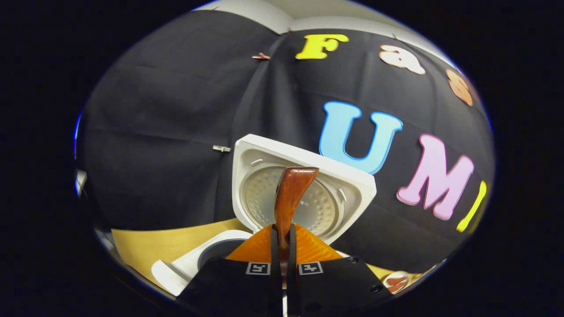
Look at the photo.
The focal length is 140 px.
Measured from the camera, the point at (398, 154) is 0.406 m away.
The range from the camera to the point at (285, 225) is 0.114 m.
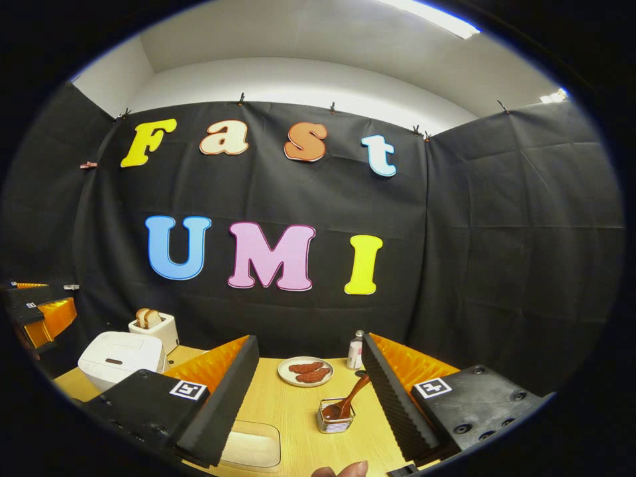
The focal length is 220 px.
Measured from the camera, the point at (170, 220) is 0.759 m away.
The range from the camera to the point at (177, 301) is 0.757 m.
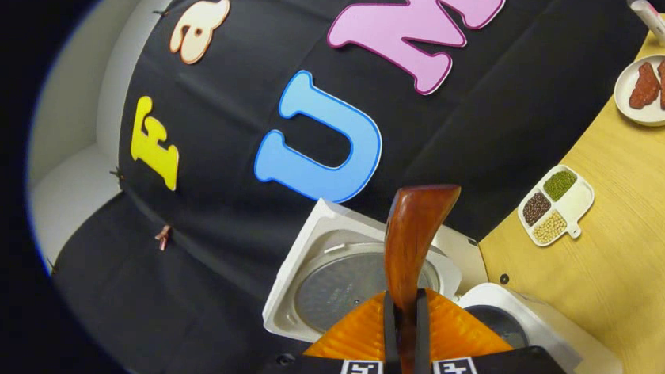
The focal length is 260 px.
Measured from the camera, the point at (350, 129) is 0.585 m away.
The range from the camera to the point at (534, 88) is 0.410 m.
